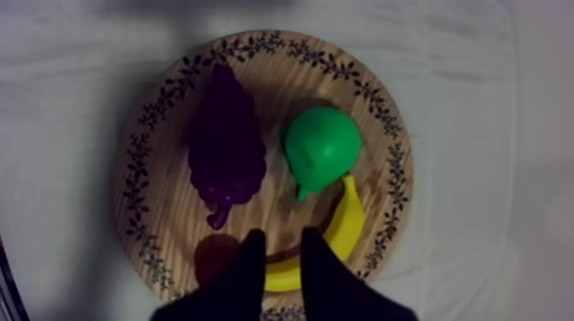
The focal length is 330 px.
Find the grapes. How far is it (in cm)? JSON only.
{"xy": [227, 145], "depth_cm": 24.8}
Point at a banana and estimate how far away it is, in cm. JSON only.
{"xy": [342, 227], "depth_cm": 31.4}
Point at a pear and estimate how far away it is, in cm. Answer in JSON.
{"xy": [320, 147], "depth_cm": 26.2}
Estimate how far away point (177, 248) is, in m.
0.283
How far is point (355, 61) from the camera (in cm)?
31.6
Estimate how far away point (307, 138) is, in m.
0.265
